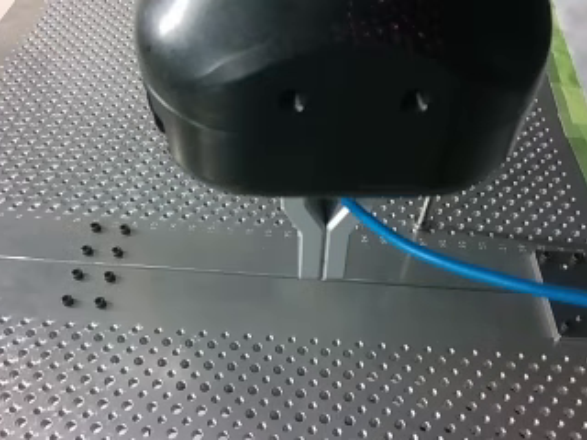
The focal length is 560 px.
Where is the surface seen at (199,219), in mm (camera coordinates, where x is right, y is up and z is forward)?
(-100, 1, 587)

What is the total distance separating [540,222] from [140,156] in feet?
1.475

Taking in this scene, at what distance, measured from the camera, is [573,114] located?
2.397 ft

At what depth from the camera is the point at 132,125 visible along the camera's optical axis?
68.5 centimetres

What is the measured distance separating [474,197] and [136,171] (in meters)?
0.379

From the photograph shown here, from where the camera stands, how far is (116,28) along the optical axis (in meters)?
0.833

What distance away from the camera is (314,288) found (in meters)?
0.532

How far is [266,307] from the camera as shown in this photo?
1.692 feet

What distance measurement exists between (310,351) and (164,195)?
24.5cm

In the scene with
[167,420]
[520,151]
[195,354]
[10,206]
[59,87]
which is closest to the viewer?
[167,420]

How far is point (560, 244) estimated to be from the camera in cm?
58.1

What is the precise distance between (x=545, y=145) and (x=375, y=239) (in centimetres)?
26.8

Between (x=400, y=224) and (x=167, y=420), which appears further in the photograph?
(x=400, y=224)

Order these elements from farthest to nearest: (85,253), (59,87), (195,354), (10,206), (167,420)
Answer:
(59,87) > (10,206) > (85,253) > (195,354) > (167,420)

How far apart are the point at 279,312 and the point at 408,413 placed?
141 millimetres

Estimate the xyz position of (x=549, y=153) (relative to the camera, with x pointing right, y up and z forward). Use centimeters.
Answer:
(30.5, 8.0, 67.7)

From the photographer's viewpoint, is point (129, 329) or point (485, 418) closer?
point (485, 418)

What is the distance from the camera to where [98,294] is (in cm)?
51.7

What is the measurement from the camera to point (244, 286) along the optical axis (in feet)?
1.737

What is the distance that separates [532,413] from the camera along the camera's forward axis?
1.501ft

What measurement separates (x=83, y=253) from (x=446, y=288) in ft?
1.171

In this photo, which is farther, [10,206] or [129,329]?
[10,206]

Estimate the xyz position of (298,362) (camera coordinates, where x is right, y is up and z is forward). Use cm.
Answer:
(0.4, -12.3, 47.9)
